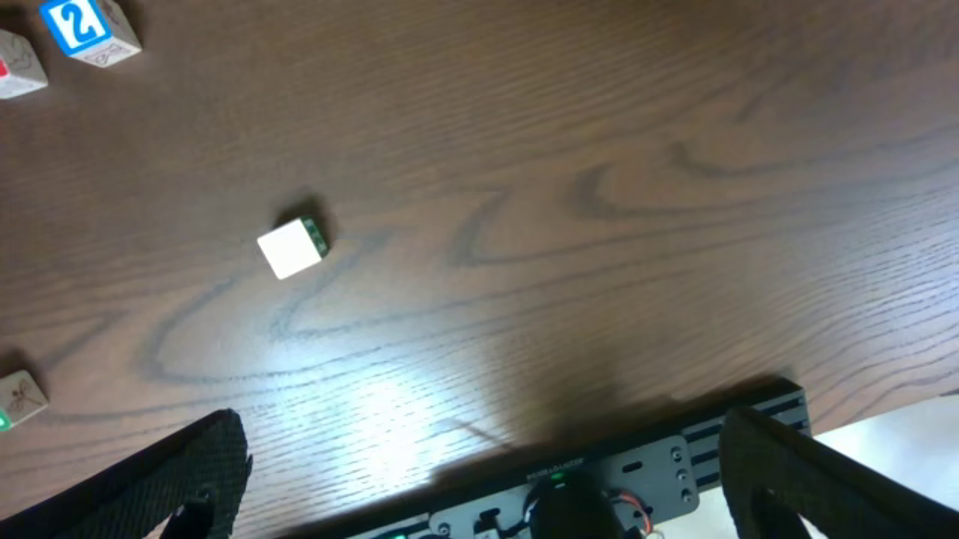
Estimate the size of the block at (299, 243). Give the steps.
Physical size: about 3.6 cm
Endpoints: (267, 260), (319, 234)
Size in pixels = sqrt((319 - 267)^2 + (260 - 234)^2) = 58 px
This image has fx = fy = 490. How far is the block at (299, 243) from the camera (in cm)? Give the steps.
Depth = focal length * physical size / size in pixels = 490 * 3.6 / 58 = 30.4 cm
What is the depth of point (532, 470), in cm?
36.4
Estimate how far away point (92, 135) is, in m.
0.311
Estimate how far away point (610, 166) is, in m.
0.345
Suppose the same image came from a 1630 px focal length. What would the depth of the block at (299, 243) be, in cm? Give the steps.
Depth = focal length * physical size / size in pixels = 1630 * 3.6 / 58 = 101.2 cm
